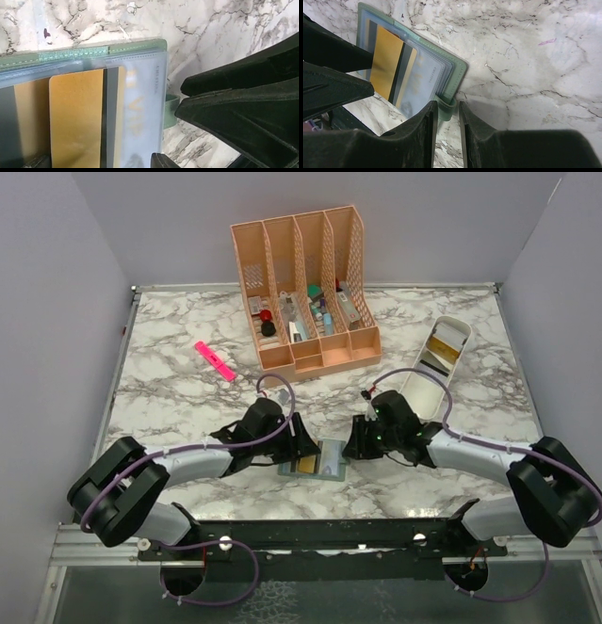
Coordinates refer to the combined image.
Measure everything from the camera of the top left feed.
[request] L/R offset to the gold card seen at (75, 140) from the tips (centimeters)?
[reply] left: 1.4cm
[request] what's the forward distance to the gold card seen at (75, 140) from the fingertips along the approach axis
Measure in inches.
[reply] 0.3in
